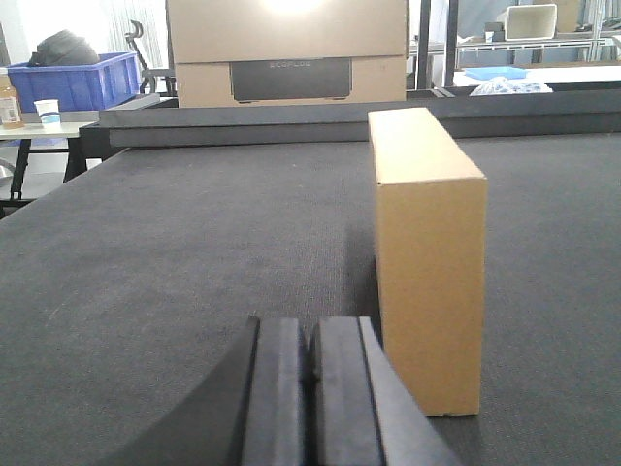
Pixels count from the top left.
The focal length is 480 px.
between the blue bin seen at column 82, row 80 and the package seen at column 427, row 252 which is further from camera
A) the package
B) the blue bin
B
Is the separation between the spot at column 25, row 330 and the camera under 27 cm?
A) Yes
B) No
B
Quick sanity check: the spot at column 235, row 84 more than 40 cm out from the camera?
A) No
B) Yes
B
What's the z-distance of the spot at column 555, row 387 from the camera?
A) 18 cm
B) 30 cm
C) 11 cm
B
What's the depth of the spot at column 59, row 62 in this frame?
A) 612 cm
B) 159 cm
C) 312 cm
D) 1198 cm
B
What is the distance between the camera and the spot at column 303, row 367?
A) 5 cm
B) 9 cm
B
